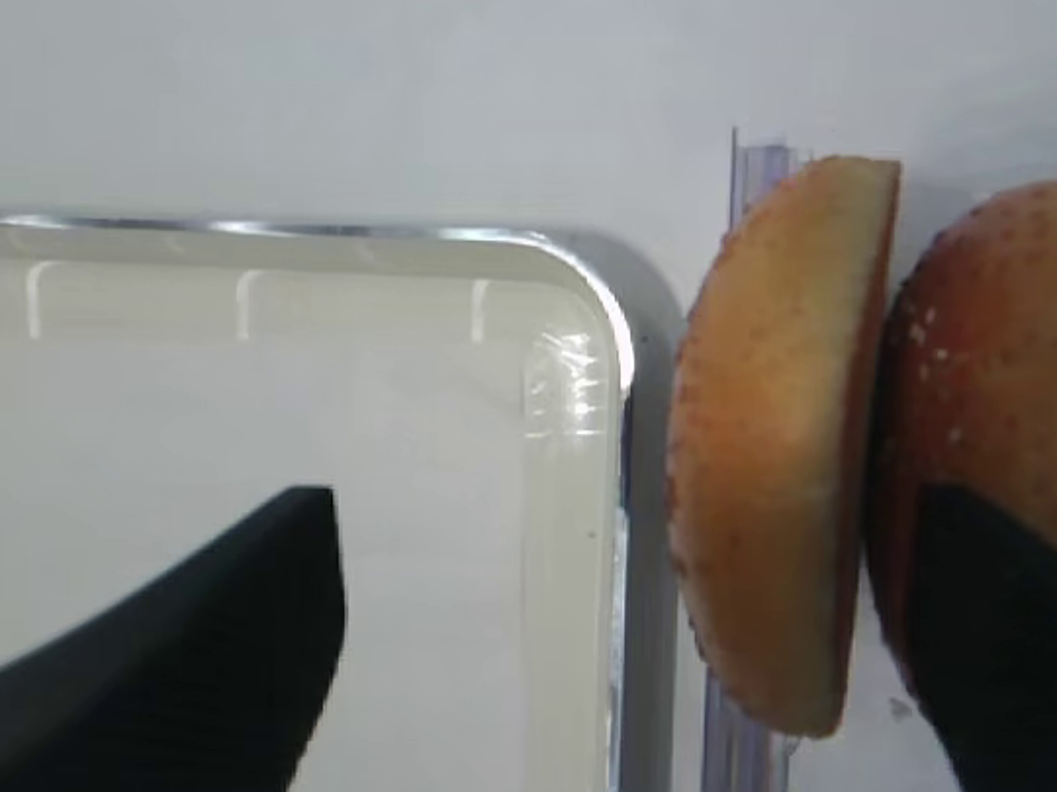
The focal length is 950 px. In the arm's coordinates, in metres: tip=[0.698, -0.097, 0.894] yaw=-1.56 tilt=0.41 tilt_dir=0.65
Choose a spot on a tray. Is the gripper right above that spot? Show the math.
Tray: pixel (196, 366)
Going straight down, the gripper lands at: (649, 520)
Error right in the image ≈ -0.142 m
Error up in the image ≈ 0.015 m
Image right, in the arm's axes = (cos(yaw), sin(yaw)) = (cos(-1.56), sin(-1.56)) = (0.011, -1.000)
Image up, in the arm's axes = (-sin(yaw), cos(yaw)) = (1.000, 0.011)
Move = error right × image right + error up × image up = -0.142 × (0.011, -1.000) + 0.015 × (1.000, 0.011) = (0.013, 0.142) m
Goal = tip + move = (0.698, -0.097) + (0.013, 0.142) = (0.711, 0.045) m
Distance to move = √(0.013² + 0.142²) = 0.143 m
Lined up (within 0.02 m)? 0.143 ≥ 0.02, so no
